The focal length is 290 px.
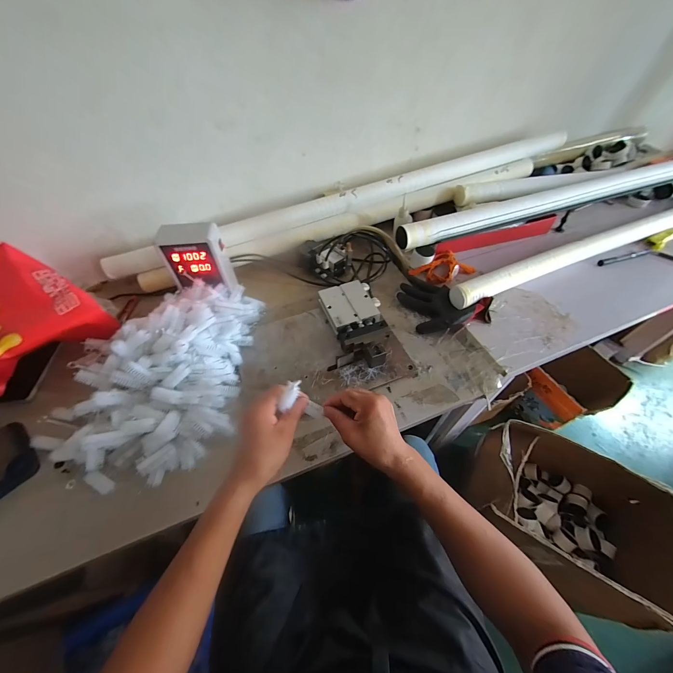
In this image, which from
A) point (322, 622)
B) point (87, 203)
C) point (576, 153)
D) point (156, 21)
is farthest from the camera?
point (576, 153)

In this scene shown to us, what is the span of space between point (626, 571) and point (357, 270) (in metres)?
1.19

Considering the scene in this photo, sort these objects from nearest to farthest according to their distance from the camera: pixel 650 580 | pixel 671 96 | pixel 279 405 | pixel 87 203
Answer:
pixel 279 405, pixel 87 203, pixel 650 580, pixel 671 96

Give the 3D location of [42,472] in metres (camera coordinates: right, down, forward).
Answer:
(-0.467, 0.215, 0.457)

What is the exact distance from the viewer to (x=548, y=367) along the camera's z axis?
4.441 ft

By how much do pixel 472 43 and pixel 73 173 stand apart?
922 mm

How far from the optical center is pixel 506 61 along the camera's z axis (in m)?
0.71

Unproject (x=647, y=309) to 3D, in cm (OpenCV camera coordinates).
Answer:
(69.8, -6.1, 64.7)

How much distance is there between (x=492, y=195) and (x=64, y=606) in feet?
4.20

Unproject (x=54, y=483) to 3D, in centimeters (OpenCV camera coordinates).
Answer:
(-43.2, 22.5, 44.1)

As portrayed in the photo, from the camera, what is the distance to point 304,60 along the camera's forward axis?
1.932 ft

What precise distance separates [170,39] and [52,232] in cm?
46.8

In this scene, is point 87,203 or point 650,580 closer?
point 87,203

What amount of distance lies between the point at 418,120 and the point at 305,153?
0.31 m

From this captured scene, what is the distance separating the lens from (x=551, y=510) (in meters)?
0.88

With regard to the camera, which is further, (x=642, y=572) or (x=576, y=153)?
(x=576, y=153)

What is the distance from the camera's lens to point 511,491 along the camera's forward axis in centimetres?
76.3

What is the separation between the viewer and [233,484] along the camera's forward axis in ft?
1.13

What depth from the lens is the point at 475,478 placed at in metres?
0.91

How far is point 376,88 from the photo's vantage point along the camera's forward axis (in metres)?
0.67

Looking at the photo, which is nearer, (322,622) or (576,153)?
(322,622)

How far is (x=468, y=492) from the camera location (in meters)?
0.91

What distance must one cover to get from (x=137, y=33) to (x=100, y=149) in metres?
0.21
